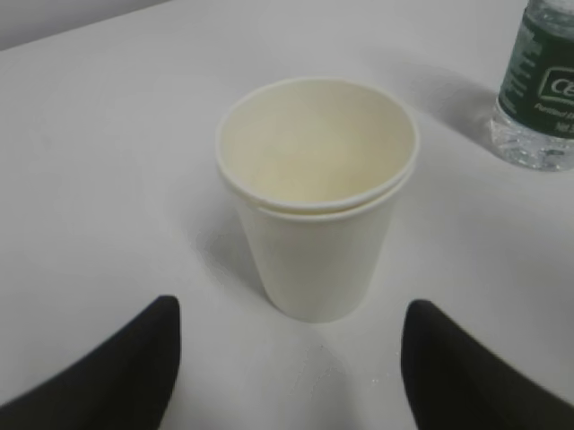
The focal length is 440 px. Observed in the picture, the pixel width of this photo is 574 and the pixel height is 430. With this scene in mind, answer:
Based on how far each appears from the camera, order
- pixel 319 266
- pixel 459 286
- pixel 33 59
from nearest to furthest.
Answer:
pixel 319 266
pixel 459 286
pixel 33 59

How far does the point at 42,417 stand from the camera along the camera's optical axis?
0.066 meters

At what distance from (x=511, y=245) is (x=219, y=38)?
0.304m

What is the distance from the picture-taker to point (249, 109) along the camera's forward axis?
0.176m

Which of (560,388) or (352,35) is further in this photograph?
(352,35)

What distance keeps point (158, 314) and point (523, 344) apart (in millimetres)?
155

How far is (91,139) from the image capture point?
303 mm

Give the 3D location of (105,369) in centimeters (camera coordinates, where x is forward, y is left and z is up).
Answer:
(8.1, 3.3, -3.1)

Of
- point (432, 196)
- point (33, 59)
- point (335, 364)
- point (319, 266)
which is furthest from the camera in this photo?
point (33, 59)

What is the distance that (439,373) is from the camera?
0.091 m

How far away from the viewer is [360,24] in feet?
1.350

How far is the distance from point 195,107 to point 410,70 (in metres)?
0.168

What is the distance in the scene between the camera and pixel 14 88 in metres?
0.359

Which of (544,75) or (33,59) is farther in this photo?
(33,59)

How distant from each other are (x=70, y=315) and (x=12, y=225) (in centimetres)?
8.0

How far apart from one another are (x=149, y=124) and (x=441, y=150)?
7.82 inches

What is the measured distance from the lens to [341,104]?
0.185 meters

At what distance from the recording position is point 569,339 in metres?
0.184

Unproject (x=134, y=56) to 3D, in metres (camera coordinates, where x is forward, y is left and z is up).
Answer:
(0.387, 0.133, 0.125)

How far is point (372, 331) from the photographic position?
192 mm

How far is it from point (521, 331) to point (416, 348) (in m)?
0.112

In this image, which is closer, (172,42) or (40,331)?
(40,331)

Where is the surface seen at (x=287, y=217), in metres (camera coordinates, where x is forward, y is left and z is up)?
(0.137, 0.000, -0.005)
